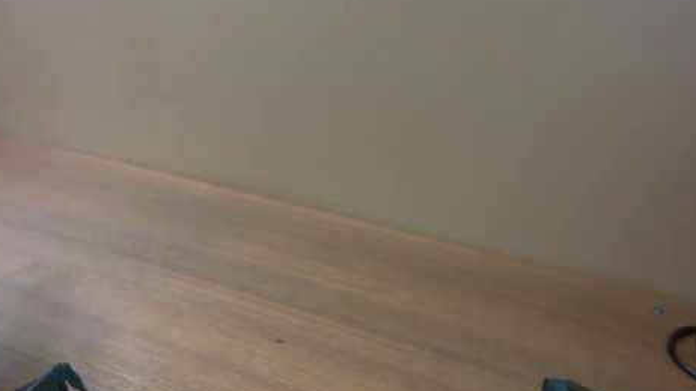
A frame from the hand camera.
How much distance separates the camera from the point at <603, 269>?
Depth: 594 millimetres.
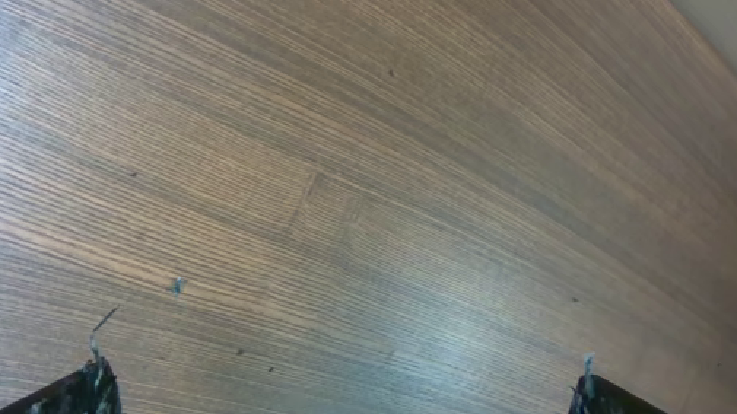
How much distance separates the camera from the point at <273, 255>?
Depth: 284 millimetres.
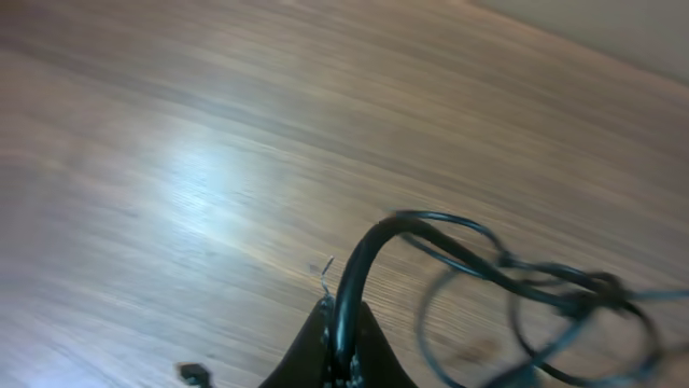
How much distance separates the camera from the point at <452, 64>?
Depth: 404 millimetres.
